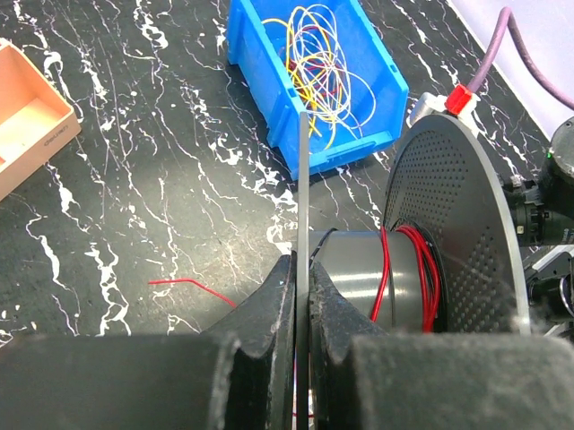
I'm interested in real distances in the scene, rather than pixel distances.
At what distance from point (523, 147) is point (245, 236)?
50.5cm

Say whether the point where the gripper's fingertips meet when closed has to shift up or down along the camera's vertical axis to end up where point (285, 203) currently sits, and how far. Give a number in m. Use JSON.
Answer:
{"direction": "up", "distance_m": 0.033}

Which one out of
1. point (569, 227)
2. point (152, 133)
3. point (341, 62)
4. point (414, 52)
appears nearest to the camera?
point (569, 227)

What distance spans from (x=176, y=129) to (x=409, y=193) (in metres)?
0.37

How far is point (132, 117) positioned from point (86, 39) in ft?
0.41

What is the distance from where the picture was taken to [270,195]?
1.618ft

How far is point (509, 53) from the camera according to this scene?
2.280 ft

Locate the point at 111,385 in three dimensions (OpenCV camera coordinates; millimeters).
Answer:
(-14, 14, 31)

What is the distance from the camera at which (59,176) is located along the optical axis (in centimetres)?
43.9

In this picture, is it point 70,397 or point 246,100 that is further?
point 246,100

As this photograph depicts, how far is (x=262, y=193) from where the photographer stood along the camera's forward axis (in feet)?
1.61

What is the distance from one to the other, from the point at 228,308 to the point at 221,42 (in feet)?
1.21

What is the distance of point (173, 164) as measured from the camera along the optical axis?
475mm

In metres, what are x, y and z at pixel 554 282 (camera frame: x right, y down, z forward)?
(0.357, 0.090, 0.492)

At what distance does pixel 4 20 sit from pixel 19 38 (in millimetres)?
29

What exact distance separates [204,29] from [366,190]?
32.3cm

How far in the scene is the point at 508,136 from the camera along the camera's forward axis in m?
0.64

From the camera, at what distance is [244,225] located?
1.547 ft

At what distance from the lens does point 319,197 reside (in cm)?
51.0

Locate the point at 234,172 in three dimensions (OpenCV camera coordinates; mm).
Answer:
(-65, -53, 492)

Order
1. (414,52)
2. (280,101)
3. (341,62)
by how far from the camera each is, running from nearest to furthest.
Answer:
(280,101)
(341,62)
(414,52)

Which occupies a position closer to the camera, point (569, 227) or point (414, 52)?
point (569, 227)

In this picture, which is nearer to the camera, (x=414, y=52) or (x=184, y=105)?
(x=184, y=105)

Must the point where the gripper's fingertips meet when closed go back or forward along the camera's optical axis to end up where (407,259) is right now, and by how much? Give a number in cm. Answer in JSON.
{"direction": "forward", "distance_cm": 2.9}

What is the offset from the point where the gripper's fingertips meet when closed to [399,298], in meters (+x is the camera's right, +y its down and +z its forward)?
(0.043, 0.017, 0.014)

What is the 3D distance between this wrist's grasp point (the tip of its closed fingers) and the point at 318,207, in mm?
358

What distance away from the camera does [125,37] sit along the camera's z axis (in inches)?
20.45
